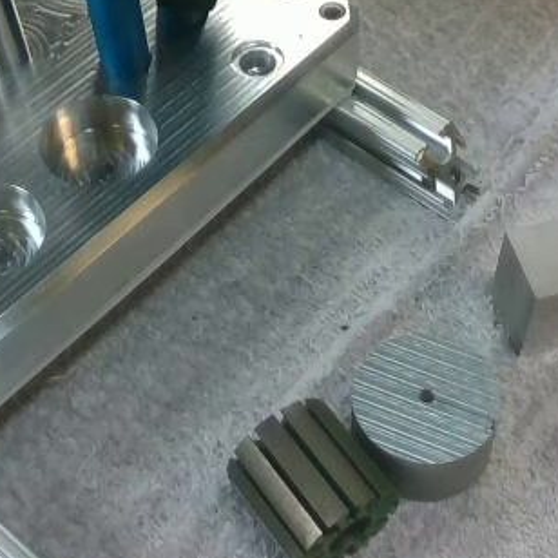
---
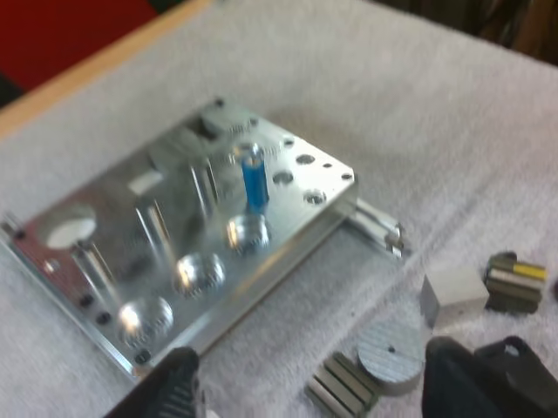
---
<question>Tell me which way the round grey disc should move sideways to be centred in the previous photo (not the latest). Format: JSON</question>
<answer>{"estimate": "left"}</answer>
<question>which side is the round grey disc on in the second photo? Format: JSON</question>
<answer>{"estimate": "right"}</answer>
